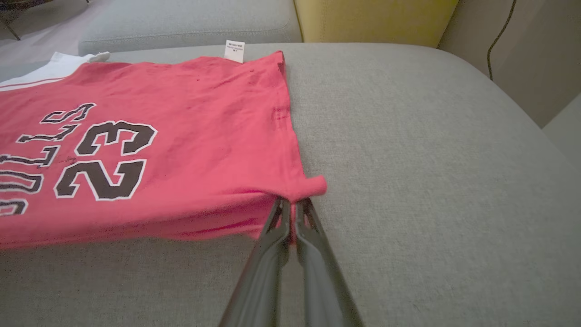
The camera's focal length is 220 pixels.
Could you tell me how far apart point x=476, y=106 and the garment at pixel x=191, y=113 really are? about 0.342 metres
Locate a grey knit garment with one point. not in view
